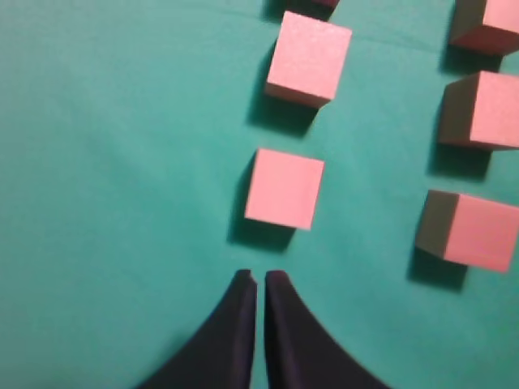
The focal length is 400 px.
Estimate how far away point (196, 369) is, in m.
0.070
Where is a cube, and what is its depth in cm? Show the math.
Location: (284, 192)
Endpoints: (276, 223), (291, 154)
Size in pixels = sqrt((291 - 276)^2 + (223 - 154)^2) = 71 px
Physical size: about 3.1 cm
Depth = focal length * physical size / size in pixels = 400 * 3.1 / 71 = 17.5 cm
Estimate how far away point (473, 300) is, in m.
0.207
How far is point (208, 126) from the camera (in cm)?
19.6
